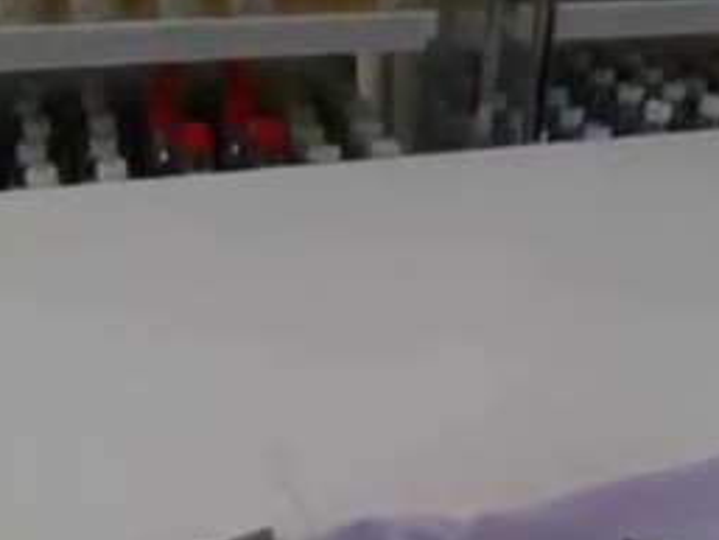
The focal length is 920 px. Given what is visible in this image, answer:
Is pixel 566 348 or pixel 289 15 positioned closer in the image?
pixel 566 348

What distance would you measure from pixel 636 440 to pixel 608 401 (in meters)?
0.019

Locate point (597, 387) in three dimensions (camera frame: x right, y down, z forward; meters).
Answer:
(0.078, 0.039, 0.298)

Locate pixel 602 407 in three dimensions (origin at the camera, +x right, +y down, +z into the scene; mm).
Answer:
(78, 44, 289)

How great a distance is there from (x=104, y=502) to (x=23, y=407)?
5.0 centimetres

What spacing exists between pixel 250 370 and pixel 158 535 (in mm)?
73

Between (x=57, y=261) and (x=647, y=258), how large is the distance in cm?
23.2

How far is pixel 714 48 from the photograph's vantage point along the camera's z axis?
136.8cm

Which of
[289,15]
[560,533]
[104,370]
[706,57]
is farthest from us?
[706,57]

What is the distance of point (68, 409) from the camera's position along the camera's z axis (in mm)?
278

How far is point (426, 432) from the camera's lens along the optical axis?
27.5cm

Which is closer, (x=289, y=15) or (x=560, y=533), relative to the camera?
(x=560, y=533)

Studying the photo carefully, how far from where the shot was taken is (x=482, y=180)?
0.428m

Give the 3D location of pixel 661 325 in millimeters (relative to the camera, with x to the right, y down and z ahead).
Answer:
(111, 21, 331)

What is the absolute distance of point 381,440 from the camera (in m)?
0.272

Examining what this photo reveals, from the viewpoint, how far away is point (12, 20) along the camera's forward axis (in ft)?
2.805

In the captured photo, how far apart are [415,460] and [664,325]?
0.121 metres

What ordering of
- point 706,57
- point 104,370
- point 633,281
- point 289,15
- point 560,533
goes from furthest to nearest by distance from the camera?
point 706,57 → point 289,15 → point 633,281 → point 104,370 → point 560,533

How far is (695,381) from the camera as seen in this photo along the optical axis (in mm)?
303

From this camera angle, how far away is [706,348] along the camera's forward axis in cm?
31.9

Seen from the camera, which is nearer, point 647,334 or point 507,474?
point 507,474

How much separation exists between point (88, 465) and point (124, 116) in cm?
87.5

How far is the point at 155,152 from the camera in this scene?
38.96 inches
